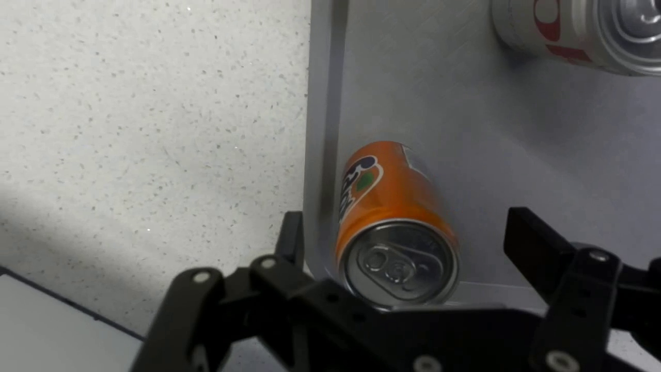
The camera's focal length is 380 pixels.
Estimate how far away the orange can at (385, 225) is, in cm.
17.0
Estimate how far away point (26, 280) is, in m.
0.32
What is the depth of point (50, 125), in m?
0.26
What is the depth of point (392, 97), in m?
0.24
